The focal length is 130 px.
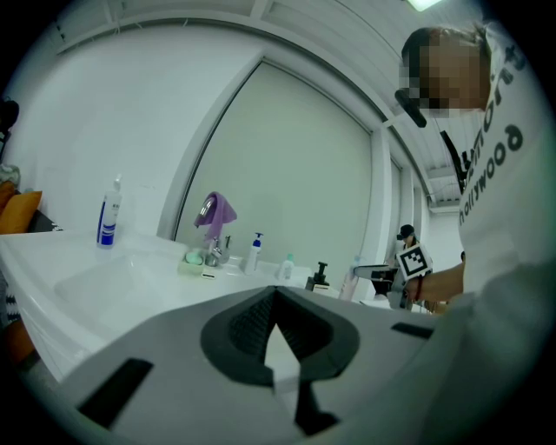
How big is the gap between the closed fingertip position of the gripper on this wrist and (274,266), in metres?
0.552

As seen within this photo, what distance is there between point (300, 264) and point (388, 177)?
4.614 ft

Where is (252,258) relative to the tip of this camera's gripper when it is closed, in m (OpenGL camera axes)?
(-0.103, -0.087, -0.383)

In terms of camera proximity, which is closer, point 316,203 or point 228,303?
point 228,303

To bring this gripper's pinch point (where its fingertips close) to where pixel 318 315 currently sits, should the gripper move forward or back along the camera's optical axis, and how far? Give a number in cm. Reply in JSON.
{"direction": "back", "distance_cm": 4.7}

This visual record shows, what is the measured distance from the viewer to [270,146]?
2.730ft

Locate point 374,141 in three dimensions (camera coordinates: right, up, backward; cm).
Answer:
(126.3, 104.9, -129.7)

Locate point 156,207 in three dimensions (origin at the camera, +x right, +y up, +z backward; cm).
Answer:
(-51.2, 6.5, -44.2)

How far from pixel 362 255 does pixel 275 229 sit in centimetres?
99.1

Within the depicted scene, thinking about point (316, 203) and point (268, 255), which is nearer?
point (268, 255)

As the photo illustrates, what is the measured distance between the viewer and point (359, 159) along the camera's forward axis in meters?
1.216

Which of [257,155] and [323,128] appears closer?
[257,155]

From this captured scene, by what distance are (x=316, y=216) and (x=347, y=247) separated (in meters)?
0.477

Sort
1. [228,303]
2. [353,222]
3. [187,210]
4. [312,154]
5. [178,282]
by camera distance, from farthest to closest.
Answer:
[353,222], [312,154], [187,210], [178,282], [228,303]

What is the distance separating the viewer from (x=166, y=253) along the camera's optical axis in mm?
409

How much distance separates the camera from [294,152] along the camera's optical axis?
0.903 m

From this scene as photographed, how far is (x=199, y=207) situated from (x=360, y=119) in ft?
6.642

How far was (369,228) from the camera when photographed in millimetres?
1191

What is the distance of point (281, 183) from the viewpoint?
0.864 meters

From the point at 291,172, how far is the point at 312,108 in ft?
2.535

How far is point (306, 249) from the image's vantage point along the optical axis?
94.0 cm

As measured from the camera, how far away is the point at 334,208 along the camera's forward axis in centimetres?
104.6

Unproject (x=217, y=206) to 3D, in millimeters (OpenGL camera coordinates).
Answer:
(-183, 49, -382)

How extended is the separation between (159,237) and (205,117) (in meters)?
0.632

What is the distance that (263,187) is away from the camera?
0.816 meters

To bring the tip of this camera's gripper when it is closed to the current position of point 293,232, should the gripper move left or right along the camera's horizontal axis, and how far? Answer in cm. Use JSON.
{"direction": "right", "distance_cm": 10.4}

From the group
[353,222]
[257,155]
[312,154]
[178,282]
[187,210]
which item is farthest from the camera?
[353,222]
